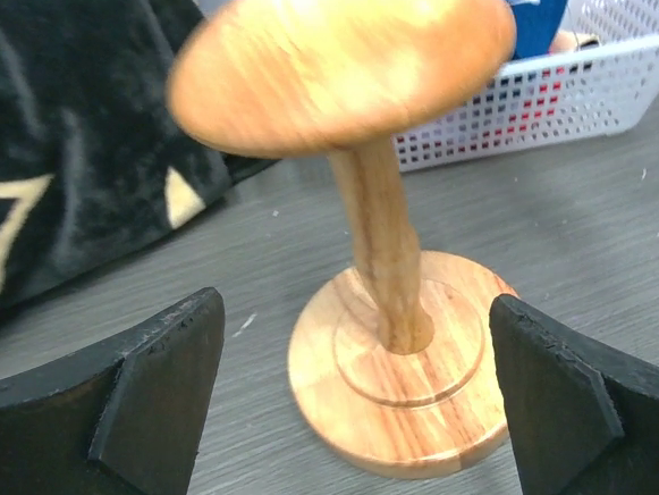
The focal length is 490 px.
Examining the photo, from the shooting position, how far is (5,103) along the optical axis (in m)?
0.329

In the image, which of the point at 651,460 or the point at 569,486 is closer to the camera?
the point at 651,460

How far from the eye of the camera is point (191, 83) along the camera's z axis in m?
0.160

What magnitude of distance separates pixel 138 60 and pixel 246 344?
22.6 cm

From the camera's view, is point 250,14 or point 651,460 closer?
point 651,460

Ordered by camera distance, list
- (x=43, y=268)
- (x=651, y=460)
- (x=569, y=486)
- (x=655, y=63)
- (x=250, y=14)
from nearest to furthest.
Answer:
(x=651, y=460) → (x=569, y=486) → (x=250, y=14) → (x=655, y=63) → (x=43, y=268)

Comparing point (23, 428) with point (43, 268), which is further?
point (43, 268)

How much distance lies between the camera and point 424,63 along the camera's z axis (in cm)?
13.3

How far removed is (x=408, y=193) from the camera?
432mm

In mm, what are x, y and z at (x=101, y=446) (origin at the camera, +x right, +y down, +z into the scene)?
(-37, 32, 82)

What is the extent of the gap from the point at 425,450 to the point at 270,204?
278 mm

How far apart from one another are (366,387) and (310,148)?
0.594 feet

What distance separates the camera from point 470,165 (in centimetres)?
43.9

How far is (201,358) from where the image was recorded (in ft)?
0.424

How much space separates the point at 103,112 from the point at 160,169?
0.230 ft

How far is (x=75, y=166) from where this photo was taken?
1.196 ft

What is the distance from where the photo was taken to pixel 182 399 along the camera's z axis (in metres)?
0.116

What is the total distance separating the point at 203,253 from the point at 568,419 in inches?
14.91

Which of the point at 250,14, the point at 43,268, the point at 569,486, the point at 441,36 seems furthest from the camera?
the point at 43,268

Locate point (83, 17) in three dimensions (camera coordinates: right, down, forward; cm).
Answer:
(-16.7, -15.7, 34.2)

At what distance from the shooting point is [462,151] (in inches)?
16.77

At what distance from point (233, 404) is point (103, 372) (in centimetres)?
25.2

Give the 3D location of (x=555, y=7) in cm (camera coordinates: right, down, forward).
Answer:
(20.8, -22.1, 43.3)
